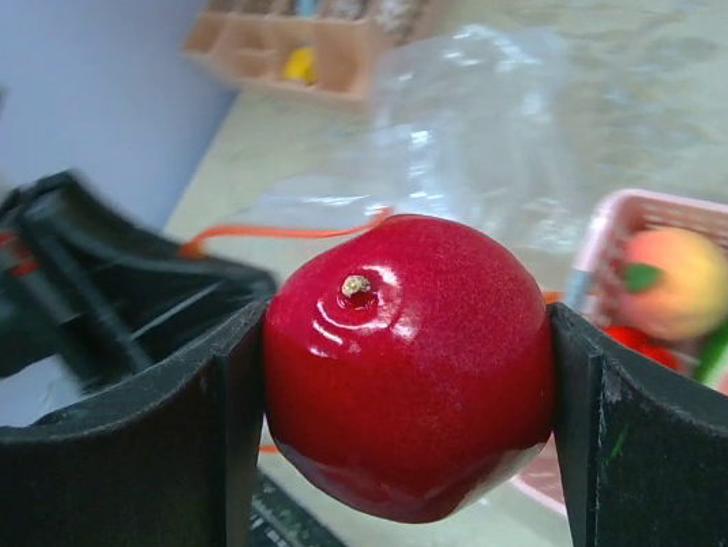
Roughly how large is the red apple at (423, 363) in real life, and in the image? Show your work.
True size: about 7.0 cm
Edge pixels: (276, 443), (541, 300)
Apparent size = sqrt((541 - 276)^2 + (443 - 300)^2) = 301 px
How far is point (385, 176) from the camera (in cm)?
58.2
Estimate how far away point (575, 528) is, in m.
0.116
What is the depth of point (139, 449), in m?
0.071
